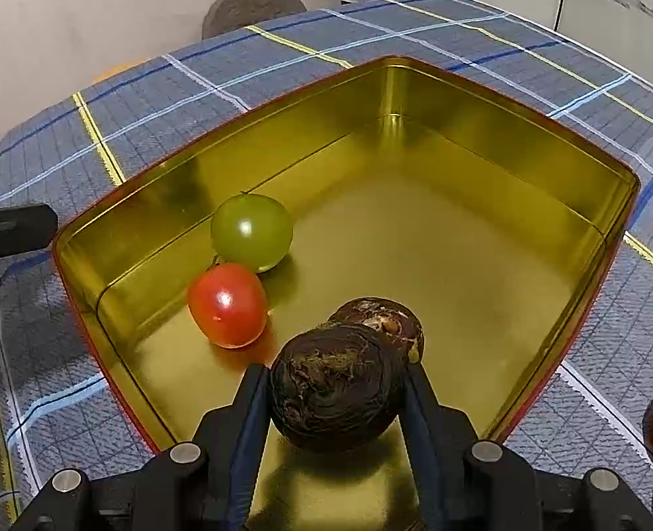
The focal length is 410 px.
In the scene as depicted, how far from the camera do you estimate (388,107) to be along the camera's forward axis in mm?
265

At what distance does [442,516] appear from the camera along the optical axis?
0.062 m

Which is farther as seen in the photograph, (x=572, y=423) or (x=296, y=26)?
(x=296, y=26)

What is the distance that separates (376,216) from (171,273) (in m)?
0.110

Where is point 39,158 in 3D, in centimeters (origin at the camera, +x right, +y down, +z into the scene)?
(-25.2, -9.4, 28.3)

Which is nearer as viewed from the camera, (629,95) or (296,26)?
(629,95)

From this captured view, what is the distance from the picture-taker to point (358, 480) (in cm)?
13.2

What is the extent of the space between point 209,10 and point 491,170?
4.980 ft

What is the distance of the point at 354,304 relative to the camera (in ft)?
0.515

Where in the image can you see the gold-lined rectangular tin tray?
(501, 165)

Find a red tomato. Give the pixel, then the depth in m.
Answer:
(228, 304), 0.151 m

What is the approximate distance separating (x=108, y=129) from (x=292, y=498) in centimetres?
31.3

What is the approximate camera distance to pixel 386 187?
0.227m

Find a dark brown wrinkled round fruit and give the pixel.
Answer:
(380, 324)

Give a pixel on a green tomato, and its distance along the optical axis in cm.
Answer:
(251, 232), 16.9 cm

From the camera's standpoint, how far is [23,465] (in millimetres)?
128

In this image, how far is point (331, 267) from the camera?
7.63 inches

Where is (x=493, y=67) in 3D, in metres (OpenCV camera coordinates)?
(0.165, -0.197, 0.344)

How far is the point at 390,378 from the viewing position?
10.5 centimetres

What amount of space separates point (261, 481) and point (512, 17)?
0.633 meters

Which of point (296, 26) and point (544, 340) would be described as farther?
point (296, 26)
